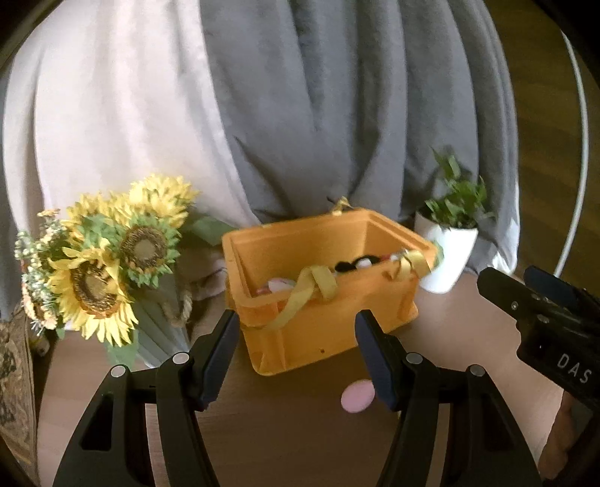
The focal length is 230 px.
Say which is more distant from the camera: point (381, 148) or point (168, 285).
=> point (381, 148)
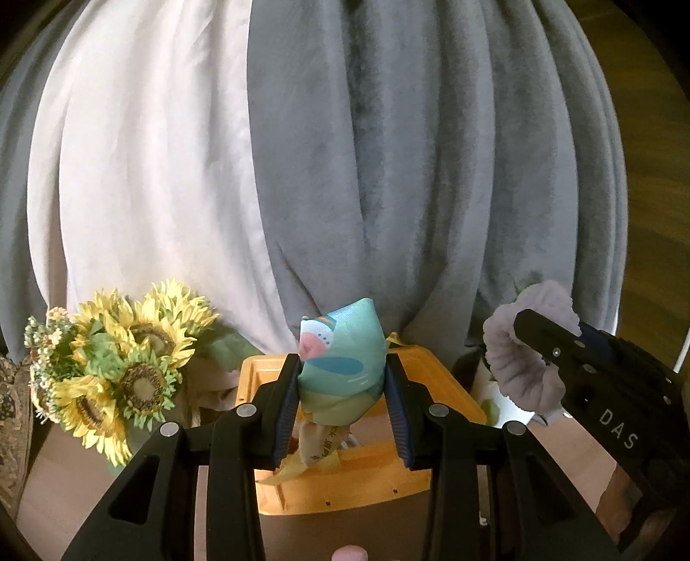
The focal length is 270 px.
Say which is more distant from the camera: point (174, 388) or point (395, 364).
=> point (174, 388)
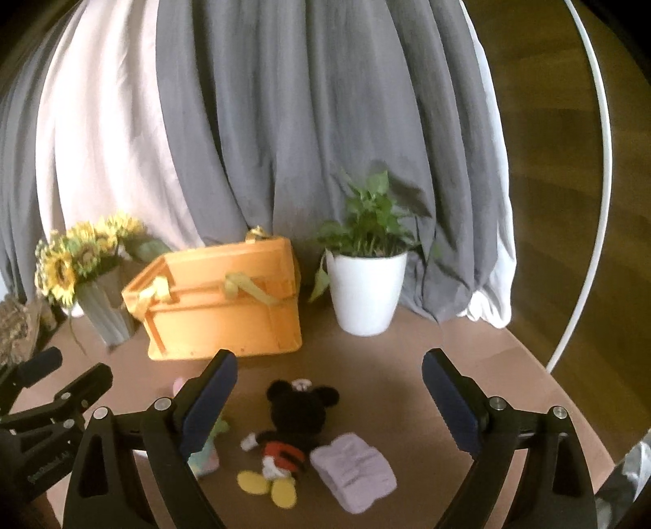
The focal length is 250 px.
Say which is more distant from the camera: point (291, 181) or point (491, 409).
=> point (291, 181)
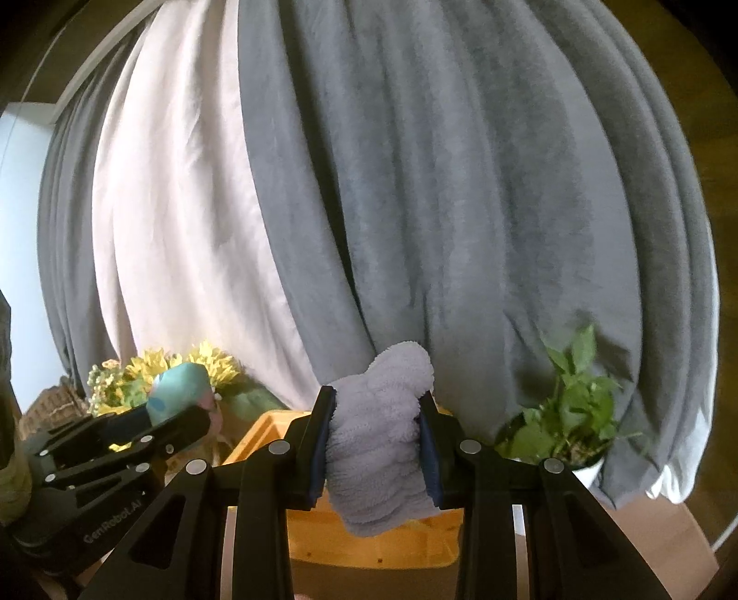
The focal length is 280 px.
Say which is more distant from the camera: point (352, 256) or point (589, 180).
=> point (352, 256)
